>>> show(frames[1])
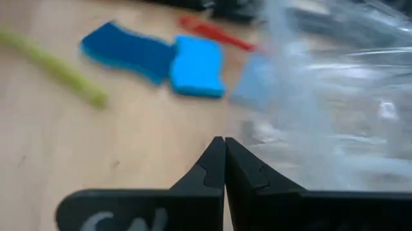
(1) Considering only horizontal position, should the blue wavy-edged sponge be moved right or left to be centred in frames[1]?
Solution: right
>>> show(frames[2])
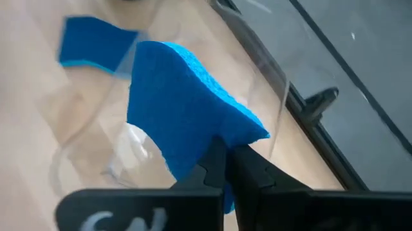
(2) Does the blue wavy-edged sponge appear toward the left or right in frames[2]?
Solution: left
